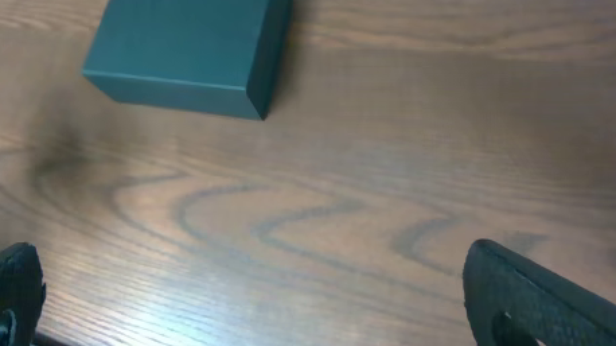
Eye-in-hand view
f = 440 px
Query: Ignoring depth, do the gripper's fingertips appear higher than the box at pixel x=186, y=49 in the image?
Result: No.
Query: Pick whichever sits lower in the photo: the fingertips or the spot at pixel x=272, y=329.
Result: The spot at pixel x=272, y=329 is lower in the photo.
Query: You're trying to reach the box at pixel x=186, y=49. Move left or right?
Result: Confirmed: left.
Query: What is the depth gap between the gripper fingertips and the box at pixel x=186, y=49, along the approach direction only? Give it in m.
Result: The box at pixel x=186, y=49: 0.382 meters.
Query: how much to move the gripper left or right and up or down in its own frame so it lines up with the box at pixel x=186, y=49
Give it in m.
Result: Move 0.067 meters left and 0.059 meters down.
